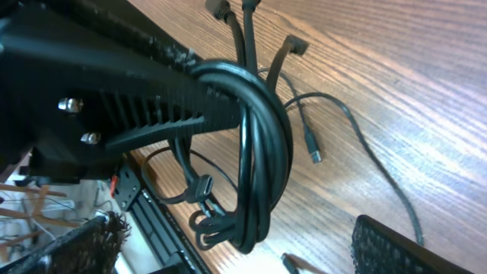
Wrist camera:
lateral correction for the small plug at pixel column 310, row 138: right
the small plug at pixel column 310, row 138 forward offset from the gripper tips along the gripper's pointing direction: 21.2 centimetres
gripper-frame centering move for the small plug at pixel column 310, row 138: right by 8.6 centimetres / down by 6.2 centimetres
